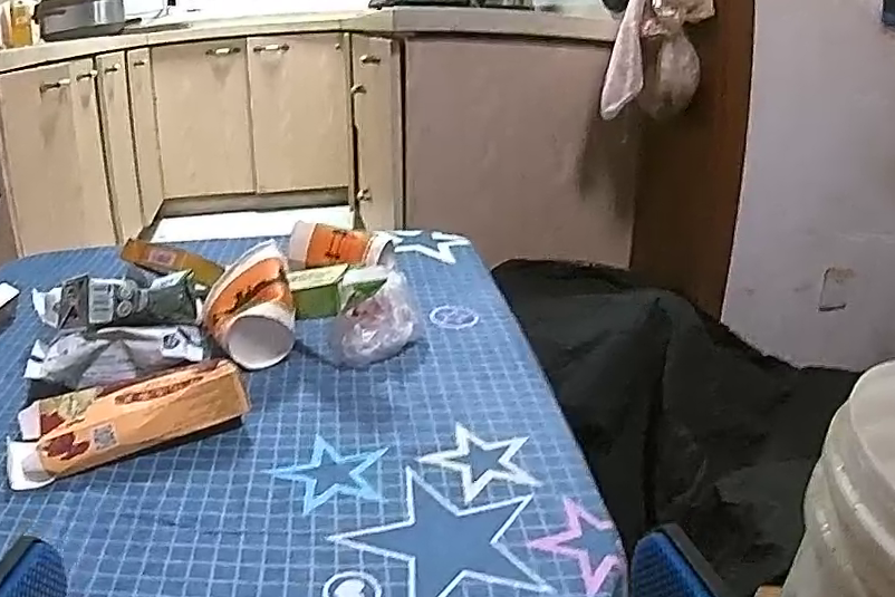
[request] Would the paper cup located at (248, 314) make it through a 100 mm-wide passage?
[reply] Yep
[request] What depth would a depth sensor at the camera report for the paper cup located at (248, 314)? Give it in millimeters.
[reply] 502 mm
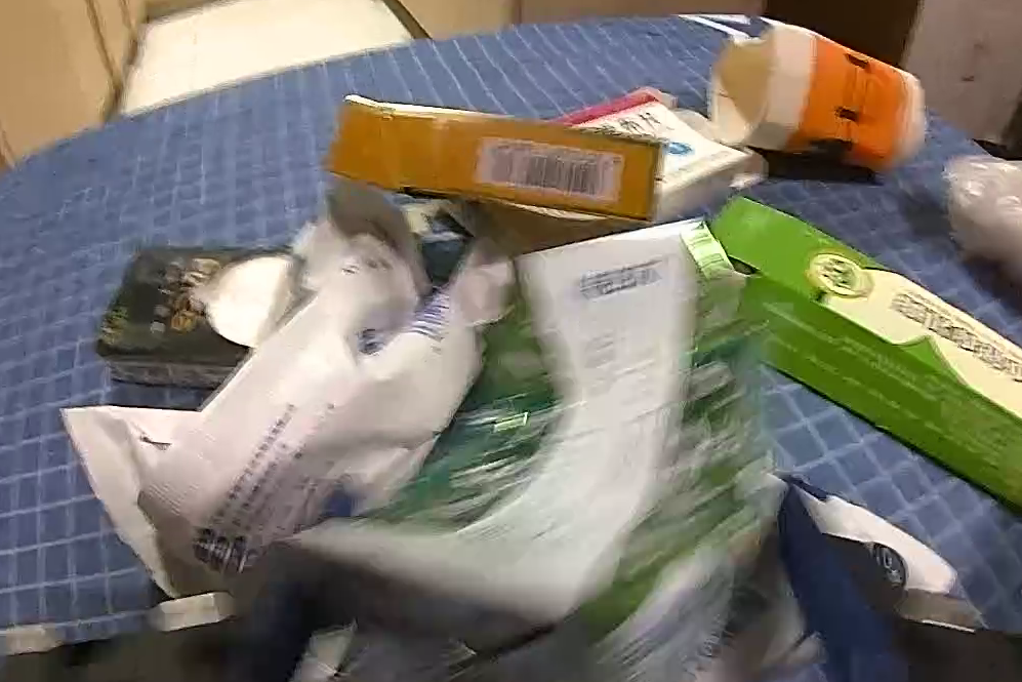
[request] What depth would a depth sensor at the camera report for the yellow box? Give it in millimeters.
[reply] 160 mm
